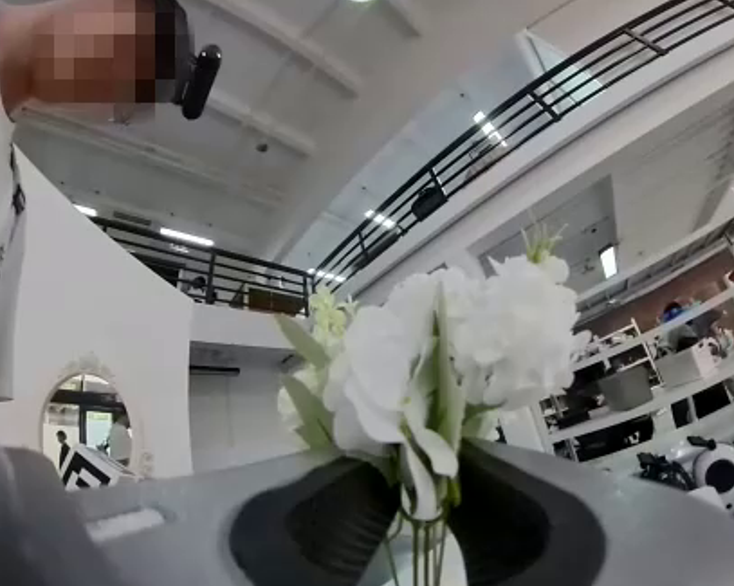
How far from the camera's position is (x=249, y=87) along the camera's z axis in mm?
4016

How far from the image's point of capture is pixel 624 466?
1.11m

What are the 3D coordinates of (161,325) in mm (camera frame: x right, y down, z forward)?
(-1174, 171, 1415)

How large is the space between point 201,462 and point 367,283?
10.850 ft

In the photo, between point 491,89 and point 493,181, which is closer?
point 493,181

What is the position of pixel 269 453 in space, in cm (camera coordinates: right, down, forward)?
(-155.0, 240.1, 378.1)

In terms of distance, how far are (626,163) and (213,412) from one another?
17.950 feet

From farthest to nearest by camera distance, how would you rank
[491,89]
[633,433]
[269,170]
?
[269,170], [491,89], [633,433]

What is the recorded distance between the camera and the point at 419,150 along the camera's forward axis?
5.38 metres

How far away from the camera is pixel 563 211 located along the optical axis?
7.606 feet

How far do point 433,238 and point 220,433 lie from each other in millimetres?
3870

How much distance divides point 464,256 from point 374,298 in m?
1.15

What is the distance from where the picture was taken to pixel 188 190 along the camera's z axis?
5387 millimetres

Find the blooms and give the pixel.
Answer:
(449,334)

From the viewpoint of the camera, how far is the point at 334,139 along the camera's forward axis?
4.88 meters

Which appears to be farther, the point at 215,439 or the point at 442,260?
the point at 215,439

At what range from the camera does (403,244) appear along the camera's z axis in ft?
8.75

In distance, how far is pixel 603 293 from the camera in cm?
150.3
